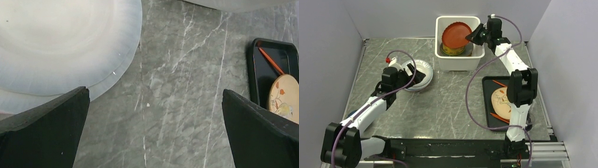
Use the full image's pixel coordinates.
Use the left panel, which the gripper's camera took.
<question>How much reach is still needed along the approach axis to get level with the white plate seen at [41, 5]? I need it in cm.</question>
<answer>10.5</answer>
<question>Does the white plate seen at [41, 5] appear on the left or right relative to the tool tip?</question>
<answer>left</answer>
